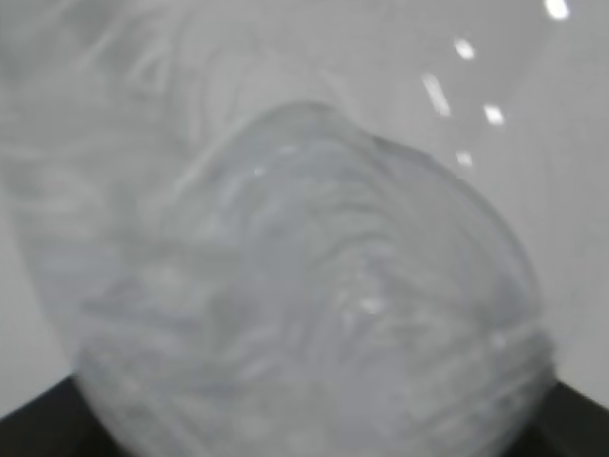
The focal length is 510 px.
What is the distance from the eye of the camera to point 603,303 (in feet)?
1.116

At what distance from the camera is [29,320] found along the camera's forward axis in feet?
0.970

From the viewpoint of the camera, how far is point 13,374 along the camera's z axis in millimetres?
274

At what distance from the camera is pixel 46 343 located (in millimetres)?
298

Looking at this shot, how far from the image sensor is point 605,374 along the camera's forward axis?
1.105ft

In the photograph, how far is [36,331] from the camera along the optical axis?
0.971 feet

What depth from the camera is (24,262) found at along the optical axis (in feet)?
1.010
